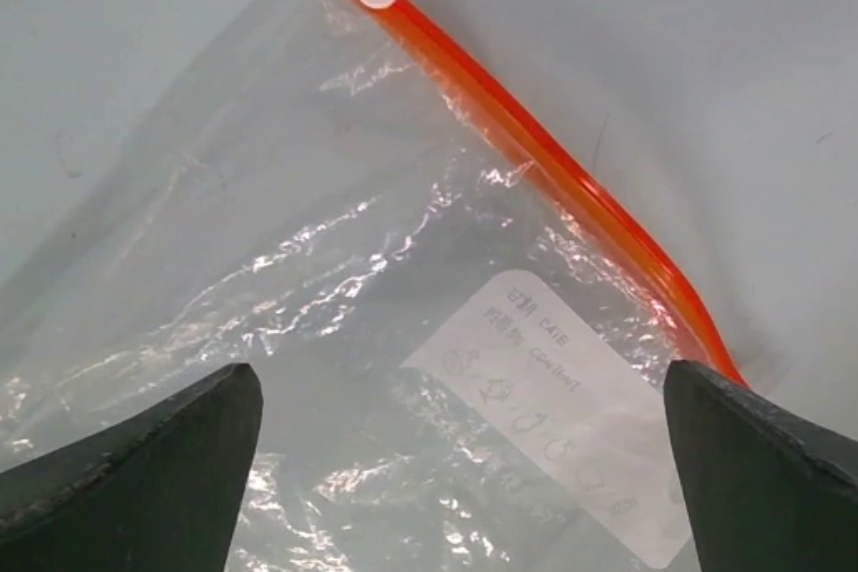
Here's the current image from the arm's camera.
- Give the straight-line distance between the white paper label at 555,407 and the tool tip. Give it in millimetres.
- 165 millimeters
